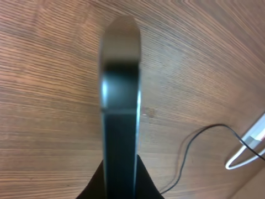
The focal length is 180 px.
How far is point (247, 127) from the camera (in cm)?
45.1
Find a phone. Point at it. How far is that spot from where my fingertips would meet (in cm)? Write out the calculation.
Where the fingertips would meet: at (121, 163), depth ≈ 9.5 cm
Phone: at (120, 99), depth ≈ 4.8 cm
Ahead = object depth − fingertip depth = 4.8 − 9.5 = -4.7 cm
Right of the fingertips ≈ 0.0 cm
Down from the fingertips ≈ -3.4 cm
Distance = √(ahead² + right² + down²) = √((-4.7)² + 0.0² + (-3.4)²) = 5.8 cm
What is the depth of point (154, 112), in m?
0.277
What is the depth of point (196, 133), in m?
0.364
